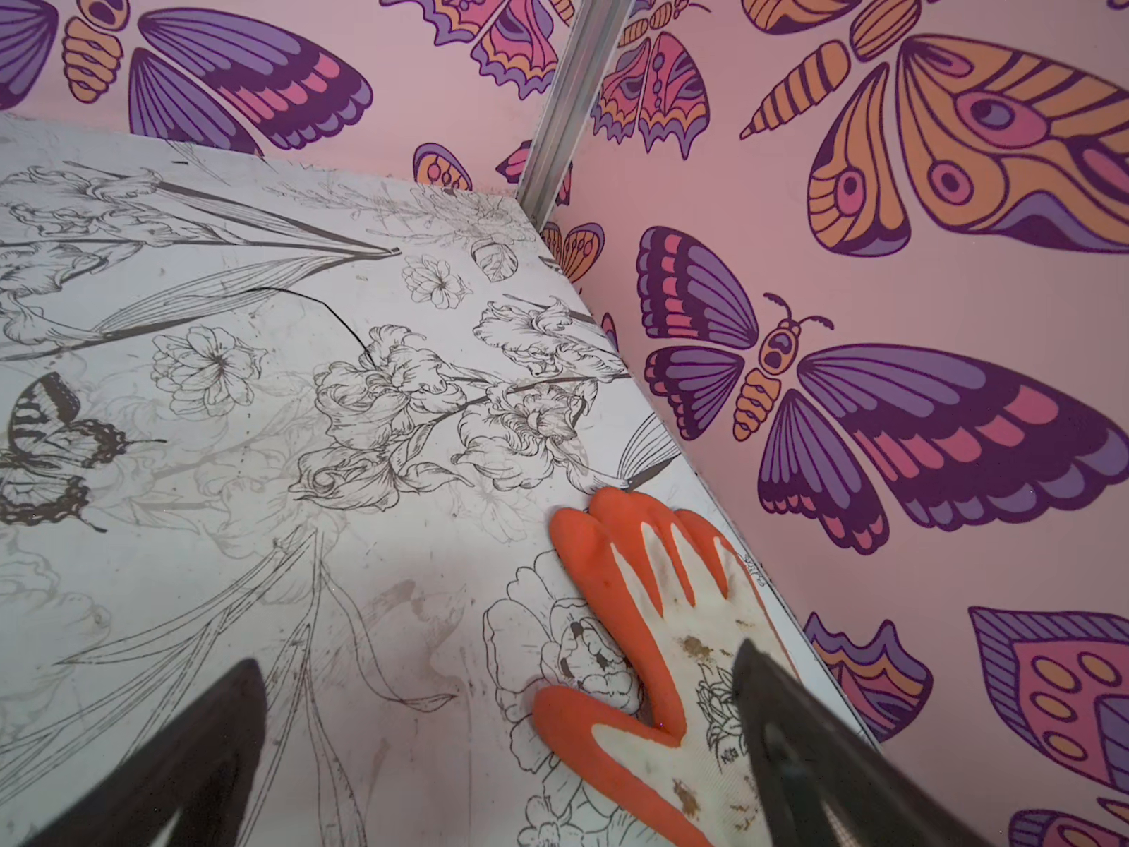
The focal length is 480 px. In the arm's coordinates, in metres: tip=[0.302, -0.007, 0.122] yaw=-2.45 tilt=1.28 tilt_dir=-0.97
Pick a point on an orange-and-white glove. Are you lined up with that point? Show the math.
Orange-and-white glove: pixel (662, 661)
Where the gripper would land if lowered vertically: (402, 798)
Error right in the picture ≈ 0.107 m
Error up in the picture ≈ 0.048 m
Picture right, in the arm's axes = (cos(yaw), sin(yaw)) = (cos(-2.45), sin(-2.45)) = (-0.770, -0.638)
Picture up, in the arm's axes = (-sin(yaw), cos(yaw)) = (0.638, -0.770)
Move = error right × picture right + error up × picture up = 0.107 × (-0.770, -0.638) + 0.048 × (0.638, -0.770) = (-0.052, -0.105) m
New position = tip + move = (0.302, -0.007) + (-0.052, -0.105) = (0.250, -0.112) m
Length of the move = √((-0.052)² + (-0.105)²) = 0.117 m
Lined up (within 0.02 m)? 0.117 ≥ 0.02, so no
